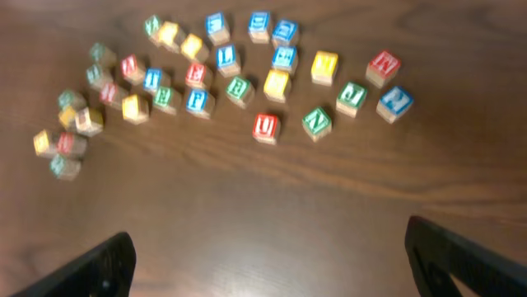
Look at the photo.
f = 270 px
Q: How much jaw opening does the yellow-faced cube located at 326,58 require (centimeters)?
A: The estimated width of the yellow-faced cube located at 326,58 is 3.3cm.
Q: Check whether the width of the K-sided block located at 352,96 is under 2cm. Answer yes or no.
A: no
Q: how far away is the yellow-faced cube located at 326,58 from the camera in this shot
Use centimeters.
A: The yellow-faced cube located at 326,58 sits 37.1cm from the camera.
